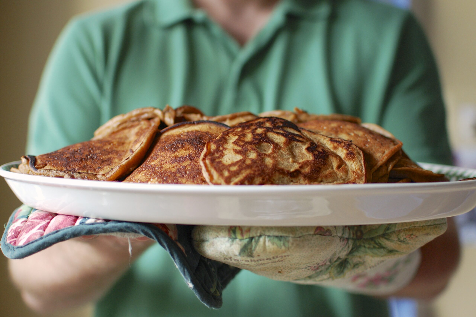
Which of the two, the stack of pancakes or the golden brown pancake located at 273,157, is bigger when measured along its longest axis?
Looks like the stack of pancakes.
